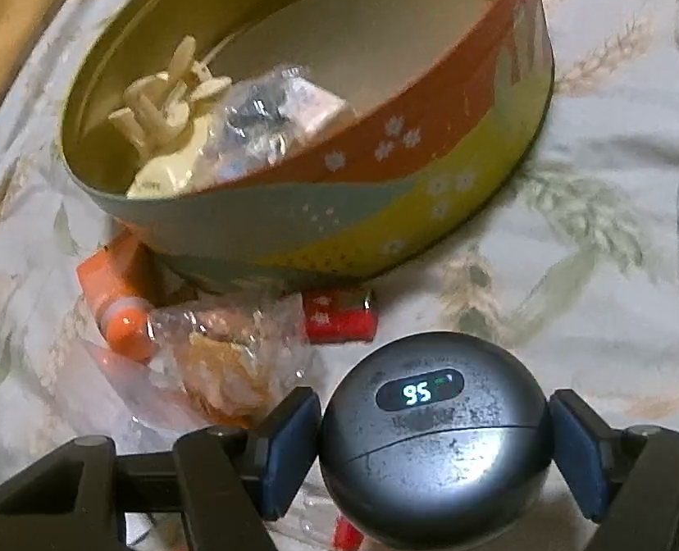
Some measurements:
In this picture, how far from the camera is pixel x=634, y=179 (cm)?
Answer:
23.5
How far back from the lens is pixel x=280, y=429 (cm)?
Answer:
11.1
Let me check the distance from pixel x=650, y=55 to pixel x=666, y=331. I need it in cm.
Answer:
15.1
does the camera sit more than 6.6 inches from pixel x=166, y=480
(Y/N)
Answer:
N
